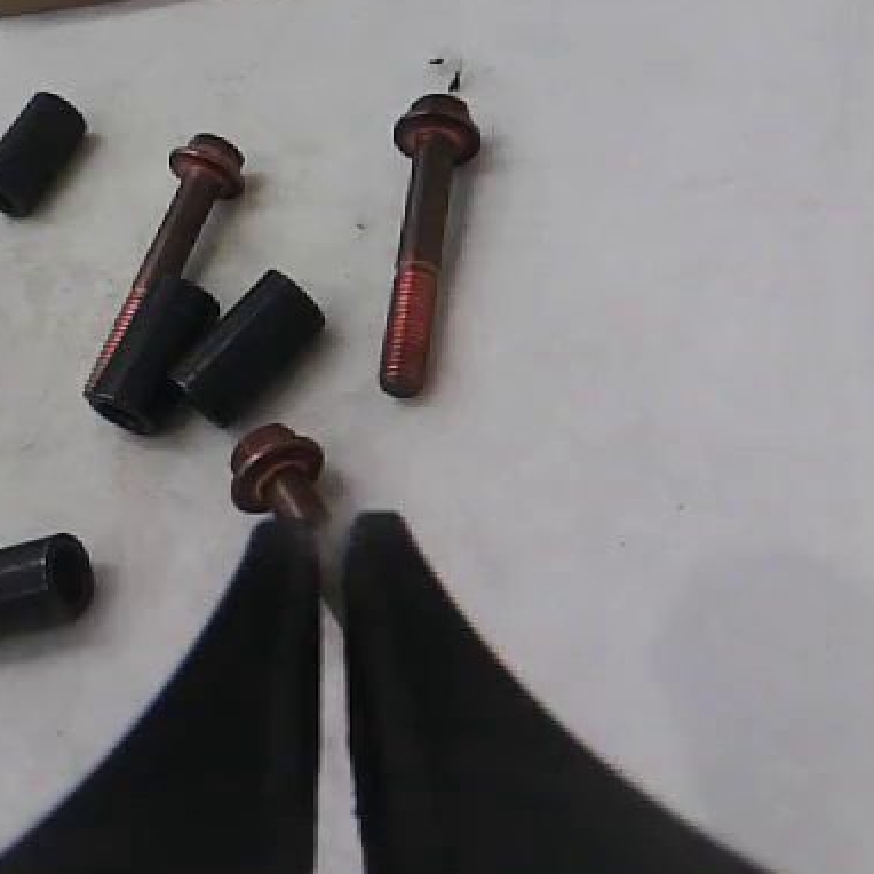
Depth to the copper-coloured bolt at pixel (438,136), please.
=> About 26.5 cm.
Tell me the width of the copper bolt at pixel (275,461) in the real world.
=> About 1.7 cm.
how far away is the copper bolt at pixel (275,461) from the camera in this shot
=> About 22.6 cm.
